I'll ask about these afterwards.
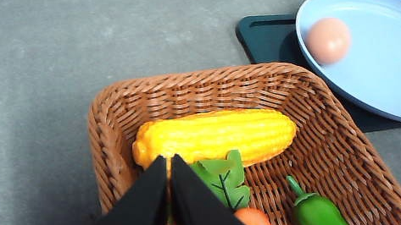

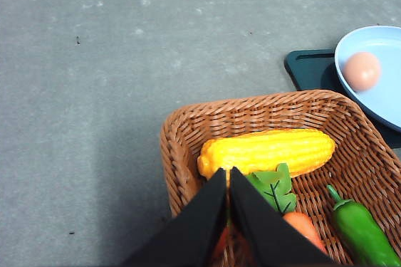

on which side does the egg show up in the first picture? right
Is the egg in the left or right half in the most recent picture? right
